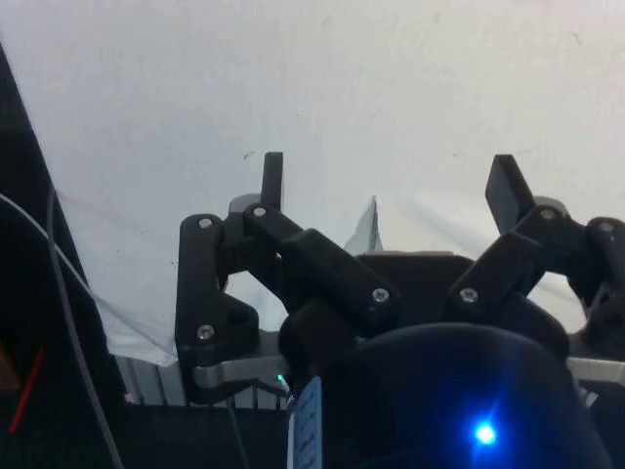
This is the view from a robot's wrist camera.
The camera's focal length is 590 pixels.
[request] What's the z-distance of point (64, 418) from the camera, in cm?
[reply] about 113.7 centimeters
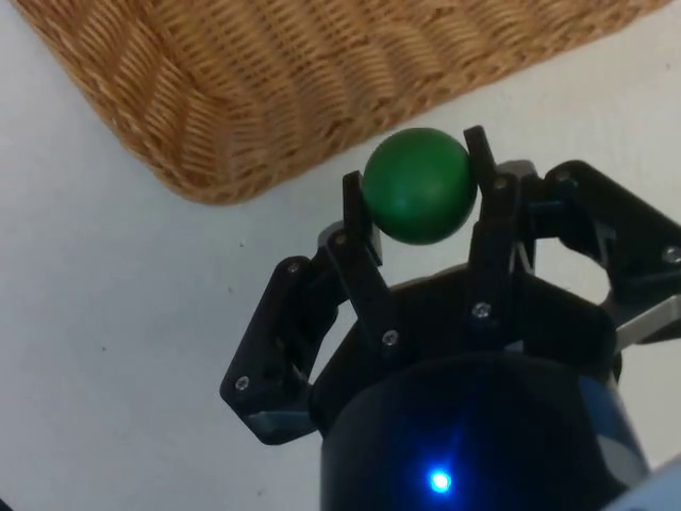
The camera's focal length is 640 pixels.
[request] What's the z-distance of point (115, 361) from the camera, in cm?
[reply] about 51.0 centimeters
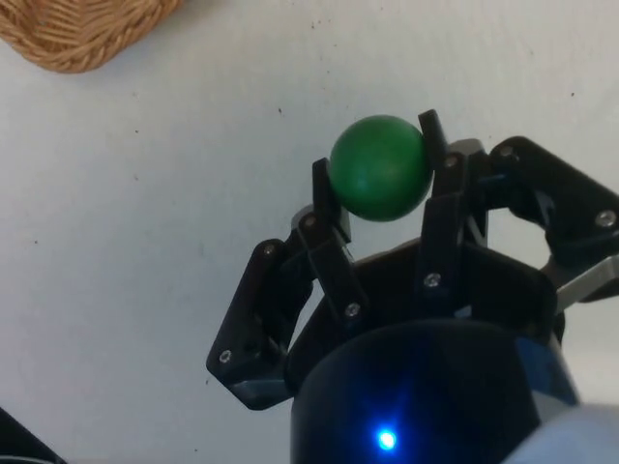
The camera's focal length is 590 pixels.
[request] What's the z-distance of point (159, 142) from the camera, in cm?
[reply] about 44.1 centimeters
